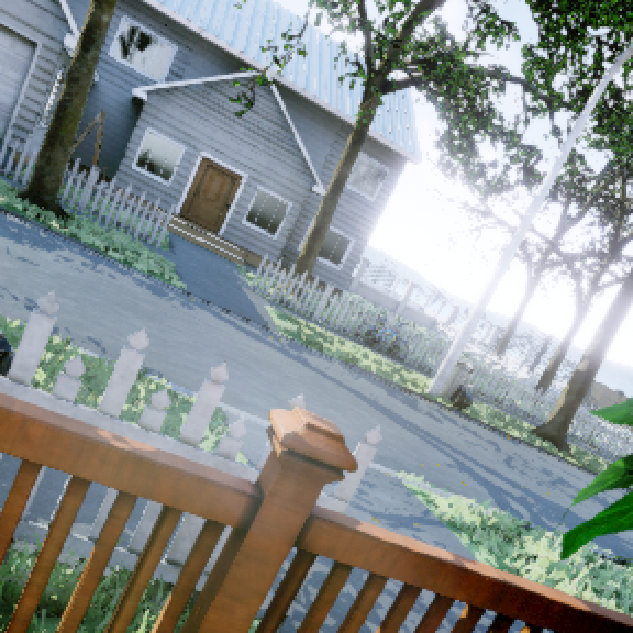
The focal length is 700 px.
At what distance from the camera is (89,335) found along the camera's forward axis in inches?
307

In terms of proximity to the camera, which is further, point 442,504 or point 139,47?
point 139,47

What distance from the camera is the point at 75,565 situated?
3026 mm

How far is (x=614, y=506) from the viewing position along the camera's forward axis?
3.72ft

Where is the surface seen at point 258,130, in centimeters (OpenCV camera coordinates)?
(-197, -602, 2479)

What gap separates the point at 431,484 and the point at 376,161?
73.3ft

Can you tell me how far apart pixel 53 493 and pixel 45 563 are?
2.88 meters

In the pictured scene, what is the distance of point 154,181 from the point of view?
79.7 feet

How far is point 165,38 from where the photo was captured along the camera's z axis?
86.4 feet

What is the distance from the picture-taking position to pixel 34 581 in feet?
3.80

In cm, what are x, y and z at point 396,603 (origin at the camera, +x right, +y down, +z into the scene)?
(16, 59, 136)

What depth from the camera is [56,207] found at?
48.9 ft

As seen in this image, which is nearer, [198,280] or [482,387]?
[198,280]

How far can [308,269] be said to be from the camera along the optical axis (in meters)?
21.0

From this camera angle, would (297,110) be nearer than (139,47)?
No

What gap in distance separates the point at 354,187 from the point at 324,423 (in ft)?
93.0

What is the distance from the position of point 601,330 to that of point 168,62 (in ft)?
57.7

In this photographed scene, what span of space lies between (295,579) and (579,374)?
60.8 ft

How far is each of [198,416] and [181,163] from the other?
22367 mm

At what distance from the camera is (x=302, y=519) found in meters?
1.22

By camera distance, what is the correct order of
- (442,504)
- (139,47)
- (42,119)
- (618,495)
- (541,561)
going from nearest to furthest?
(541,561) → (442,504) → (618,495) → (42,119) → (139,47)

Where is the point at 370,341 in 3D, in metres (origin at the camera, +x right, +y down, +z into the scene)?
(1.48, 0.78, 19.62)

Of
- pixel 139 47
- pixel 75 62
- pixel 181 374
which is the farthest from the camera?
pixel 139 47
